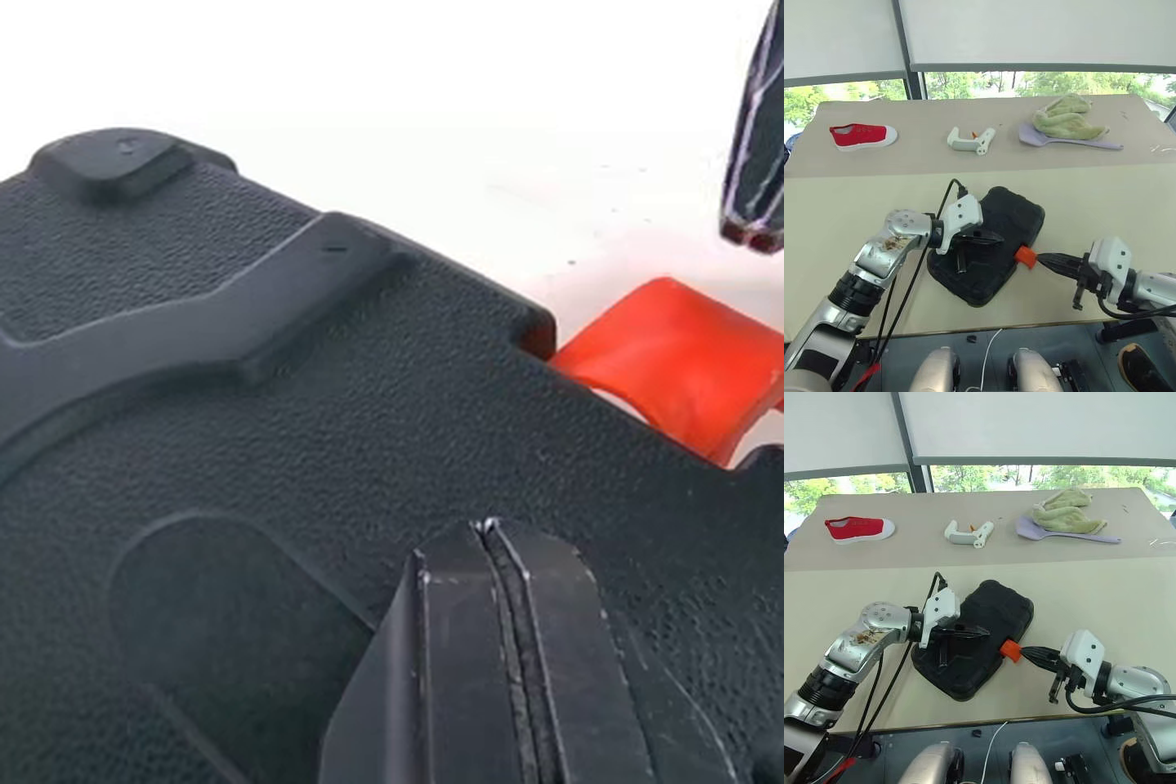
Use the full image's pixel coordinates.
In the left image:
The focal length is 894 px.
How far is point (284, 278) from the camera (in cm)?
13.4
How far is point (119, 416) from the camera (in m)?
0.118
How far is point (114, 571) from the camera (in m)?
0.103
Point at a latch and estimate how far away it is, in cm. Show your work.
Location: (681, 371)
Endpoints: (605, 312), (770, 410)
Size in the image = √((770 - 605)² + (410 - 312)²) = 192 px
True size ≈ 2.8 cm
Distance from the camera = focal length × true size / size in the image = 894 × 2.8 / 192 = 13.0 cm
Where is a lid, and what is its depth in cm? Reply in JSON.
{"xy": [148, 483], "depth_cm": 11.1}
